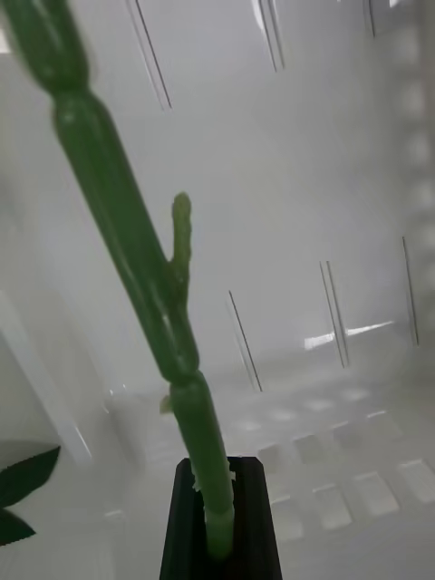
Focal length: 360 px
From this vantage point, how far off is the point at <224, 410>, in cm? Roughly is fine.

About 24 centimeters.

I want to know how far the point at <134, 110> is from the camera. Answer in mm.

185 millimeters.

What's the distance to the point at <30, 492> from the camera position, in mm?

266 millimeters.

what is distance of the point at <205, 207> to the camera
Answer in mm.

About 202 millimeters from the camera.

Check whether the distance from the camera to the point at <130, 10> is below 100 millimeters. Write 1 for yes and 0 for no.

0

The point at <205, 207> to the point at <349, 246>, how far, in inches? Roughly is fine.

roughly 3 inches

